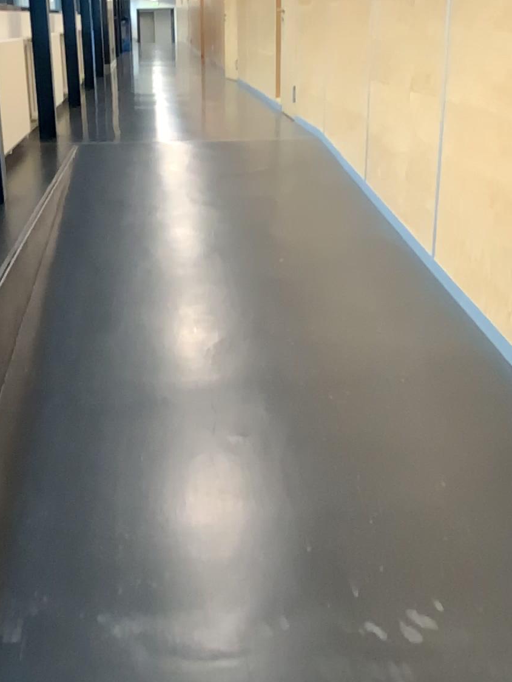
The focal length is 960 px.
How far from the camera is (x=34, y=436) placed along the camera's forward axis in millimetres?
3334

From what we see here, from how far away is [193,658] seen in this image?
90.7 inches

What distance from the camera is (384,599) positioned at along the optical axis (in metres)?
2.54

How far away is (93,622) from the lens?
2.43m

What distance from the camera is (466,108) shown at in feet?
14.1

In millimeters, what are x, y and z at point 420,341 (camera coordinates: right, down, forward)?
(692, -2, 4094)

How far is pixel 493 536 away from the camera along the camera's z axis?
9.28ft

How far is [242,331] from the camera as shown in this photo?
13.7 feet

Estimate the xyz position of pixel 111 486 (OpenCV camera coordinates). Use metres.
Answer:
(-0.46, 0.46, 3.05)

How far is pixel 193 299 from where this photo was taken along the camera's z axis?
4535mm

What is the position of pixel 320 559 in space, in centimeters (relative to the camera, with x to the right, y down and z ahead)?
(18, 61, 271)

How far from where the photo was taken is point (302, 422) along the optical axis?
11.3 feet

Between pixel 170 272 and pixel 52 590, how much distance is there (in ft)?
8.32
